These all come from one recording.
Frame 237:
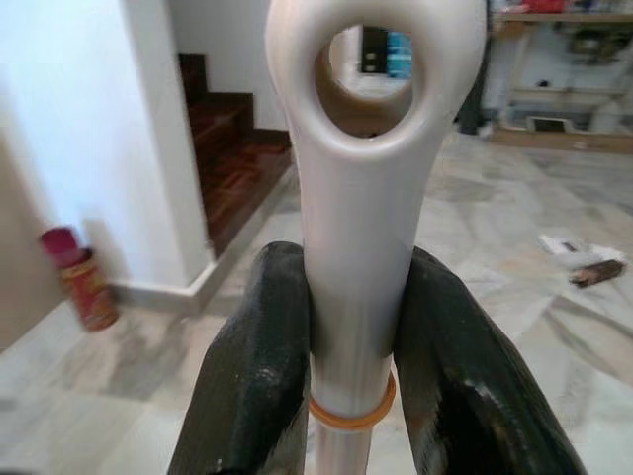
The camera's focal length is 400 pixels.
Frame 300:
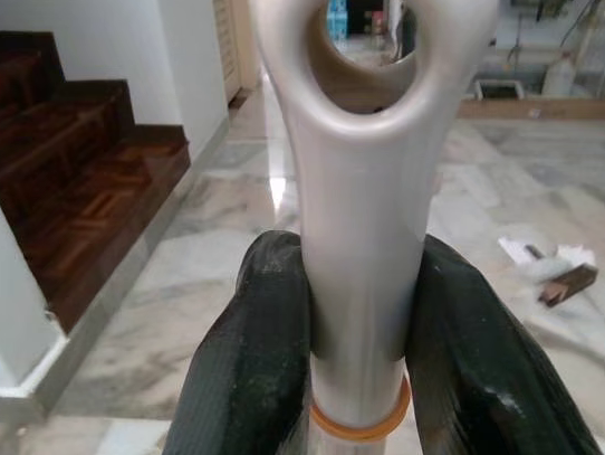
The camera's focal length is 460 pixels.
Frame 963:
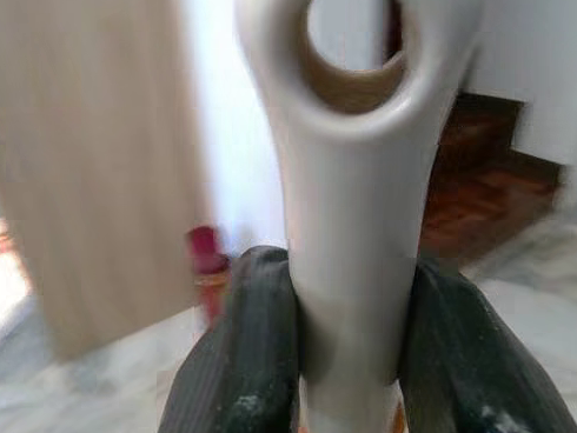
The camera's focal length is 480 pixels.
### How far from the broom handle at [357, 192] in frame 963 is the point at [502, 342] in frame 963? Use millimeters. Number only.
28

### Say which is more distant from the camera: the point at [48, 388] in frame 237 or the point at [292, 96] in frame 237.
point at [48, 388] in frame 237

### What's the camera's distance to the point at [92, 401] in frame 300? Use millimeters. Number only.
965

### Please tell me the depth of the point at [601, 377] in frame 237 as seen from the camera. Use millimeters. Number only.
977

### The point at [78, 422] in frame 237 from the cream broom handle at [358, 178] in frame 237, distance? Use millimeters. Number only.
1071

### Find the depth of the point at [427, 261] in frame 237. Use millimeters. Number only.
86

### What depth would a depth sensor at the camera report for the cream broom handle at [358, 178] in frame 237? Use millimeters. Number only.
61

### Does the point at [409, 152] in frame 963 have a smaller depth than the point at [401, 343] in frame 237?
Yep

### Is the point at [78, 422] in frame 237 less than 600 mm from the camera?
Nope

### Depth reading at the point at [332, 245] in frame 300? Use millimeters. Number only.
71

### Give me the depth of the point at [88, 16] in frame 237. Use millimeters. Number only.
796

